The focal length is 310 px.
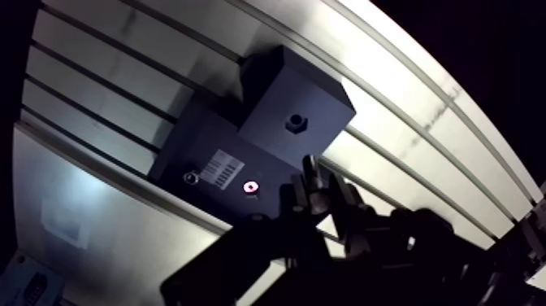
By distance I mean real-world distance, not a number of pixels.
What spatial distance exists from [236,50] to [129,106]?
142 millimetres

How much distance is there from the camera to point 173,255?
467 millimetres

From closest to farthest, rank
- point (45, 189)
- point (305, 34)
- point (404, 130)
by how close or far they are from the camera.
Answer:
1. point (305, 34)
2. point (404, 130)
3. point (45, 189)

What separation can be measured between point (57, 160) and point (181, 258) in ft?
0.80

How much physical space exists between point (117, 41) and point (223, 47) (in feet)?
0.39

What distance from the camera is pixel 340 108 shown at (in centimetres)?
25.2

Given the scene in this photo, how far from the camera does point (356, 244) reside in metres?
0.13

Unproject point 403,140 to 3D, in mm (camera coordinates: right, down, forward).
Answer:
(169, -19, 344)

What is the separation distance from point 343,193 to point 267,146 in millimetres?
130

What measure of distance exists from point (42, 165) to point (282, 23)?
38.1cm

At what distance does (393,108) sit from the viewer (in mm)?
330

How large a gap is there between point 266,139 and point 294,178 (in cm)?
10.4

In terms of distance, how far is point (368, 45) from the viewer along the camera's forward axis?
285mm

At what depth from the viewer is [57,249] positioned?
0.49 meters

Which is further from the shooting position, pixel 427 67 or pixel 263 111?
pixel 427 67

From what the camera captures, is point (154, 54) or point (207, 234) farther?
point (207, 234)

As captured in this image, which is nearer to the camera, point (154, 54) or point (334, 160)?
point (154, 54)

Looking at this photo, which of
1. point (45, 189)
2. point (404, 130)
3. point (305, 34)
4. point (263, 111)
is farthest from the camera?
point (45, 189)

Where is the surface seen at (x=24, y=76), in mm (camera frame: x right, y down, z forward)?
(-311, -104, 313)

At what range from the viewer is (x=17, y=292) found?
17.66 inches

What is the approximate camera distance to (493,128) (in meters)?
0.32

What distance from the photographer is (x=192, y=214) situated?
0.43m

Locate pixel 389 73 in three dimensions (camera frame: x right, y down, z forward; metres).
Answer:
(0.135, -0.087, 0.300)
